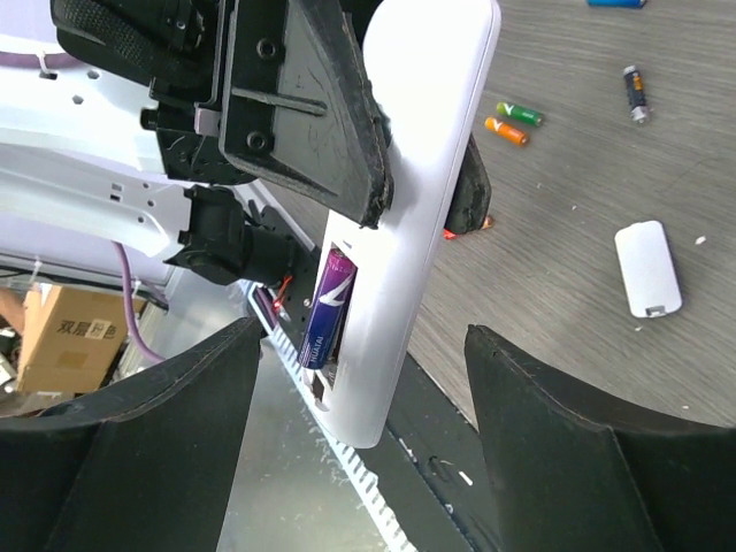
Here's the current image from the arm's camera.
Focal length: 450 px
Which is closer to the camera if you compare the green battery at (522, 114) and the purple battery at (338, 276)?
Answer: the purple battery
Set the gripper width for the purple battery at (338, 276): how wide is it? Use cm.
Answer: 1.0 cm
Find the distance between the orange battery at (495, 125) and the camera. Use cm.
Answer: 37.1 cm
